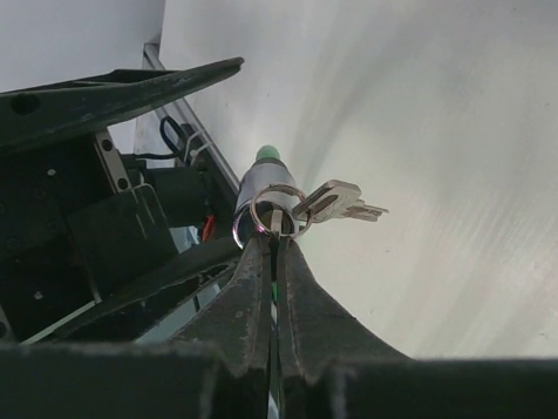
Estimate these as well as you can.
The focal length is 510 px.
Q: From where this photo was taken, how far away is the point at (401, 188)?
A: 28.8 cm
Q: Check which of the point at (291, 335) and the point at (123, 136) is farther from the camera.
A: the point at (123, 136)
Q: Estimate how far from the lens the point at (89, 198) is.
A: 21.9 cm
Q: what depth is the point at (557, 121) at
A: 20.4 cm
